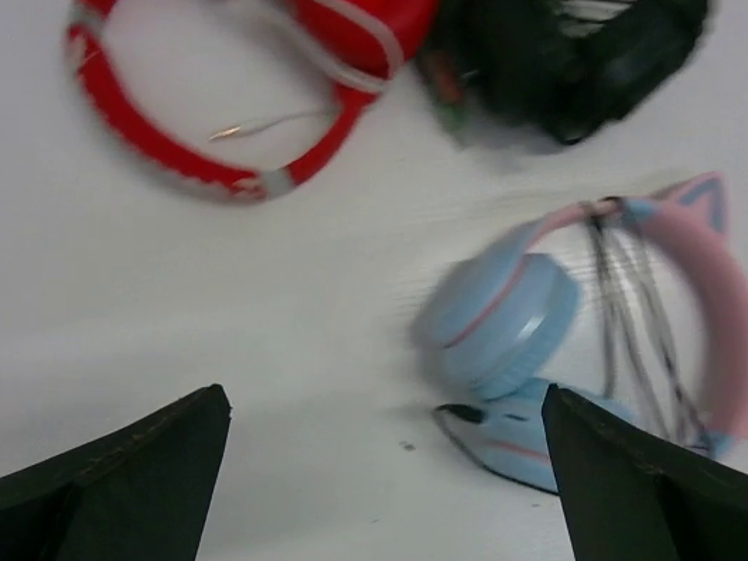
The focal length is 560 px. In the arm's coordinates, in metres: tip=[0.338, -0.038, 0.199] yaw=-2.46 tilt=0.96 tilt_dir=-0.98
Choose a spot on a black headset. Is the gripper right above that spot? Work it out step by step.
Black headset: at (563, 64)
Going straight down, the gripper lands at: (361, 386)
Error right in the picture ≈ 0.104 m
Error up in the picture ≈ 0.168 m
Picture right, in the arm's axes = (cos(yaw), sin(yaw)) = (cos(-2.46), sin(-2.46)) = (-0.777, -0.630)
Picture up, in the arm's axes = (-sin(yaw), cos(yaw)) = (0.630, -0.777)
Move = error right * picture right + error up * picture up = 0.104 * (-0.777, -0.630) + 0.168 * (0.630, -0.777) = (0.025, -0.196) m
New position = tip + move = (0.338, -0.038) + (0.025, -0.196) = (0.363, -0.234) m
Length of the move = sqrt(0.025^2 + (-0.196)^2) = 0.198 m
Lined up (within 0.02 m)? 0.198 >= 0.02, so no
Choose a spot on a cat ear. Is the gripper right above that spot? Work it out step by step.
Cat ear: at (702, 194)
Going straight down, the gripper lands at: (361, 386)
Error right in the picture ≈ 0.227 m
Error up in the picture ≈ 0.124 m
Picture right, in the arm's axes = (cos(yaw), sin(yaw)) = (cos(-2.46), sin(-2.46)) = (-0.777, -0.630)
Picture up, in the arm's axes = (-sin(yaw), cos(yaw)) = (0.630, -0.777)
Move = error right * picture right + error up * picture up = 0.227 * (-0.777, -0.630) + 0.124 * (0.630, -0.777) = (-0.098, -0.239) m
New position = tip + move = (0.338, -0.038) + (-0.098, -0.239) = (0.240, -0.277) m
Length of the move = sqrt((-0.098)^2 + (-0.239)^2) = 0.258 m
Lined up (within 0.02 m)? 0.258 >= 0.02, so no
